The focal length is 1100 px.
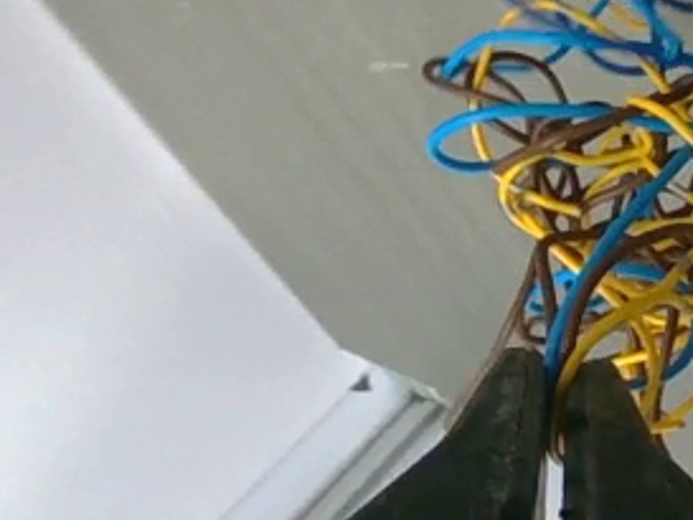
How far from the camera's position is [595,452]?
0.100 metres

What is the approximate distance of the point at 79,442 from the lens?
0.763 metres

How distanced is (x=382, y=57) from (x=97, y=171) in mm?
402

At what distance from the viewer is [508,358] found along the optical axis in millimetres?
136

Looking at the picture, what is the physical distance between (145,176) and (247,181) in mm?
134

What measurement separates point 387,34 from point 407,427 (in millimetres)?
511

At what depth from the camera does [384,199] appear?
19.32 inches

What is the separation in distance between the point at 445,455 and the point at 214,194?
64.7 centimetres

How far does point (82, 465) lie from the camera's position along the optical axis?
767 mm

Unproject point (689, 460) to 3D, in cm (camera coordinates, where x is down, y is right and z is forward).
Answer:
(8.6, 14.5, 45.0)

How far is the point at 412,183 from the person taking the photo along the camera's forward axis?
1.477ft

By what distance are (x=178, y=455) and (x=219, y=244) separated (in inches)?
5.79

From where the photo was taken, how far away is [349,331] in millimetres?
752

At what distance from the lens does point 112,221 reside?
0.752 m

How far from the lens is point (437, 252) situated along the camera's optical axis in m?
0.491

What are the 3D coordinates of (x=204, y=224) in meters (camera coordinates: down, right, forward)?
(-0.024, -0.091, 0.774)

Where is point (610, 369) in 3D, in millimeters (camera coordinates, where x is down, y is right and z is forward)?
(13, 32, 129)
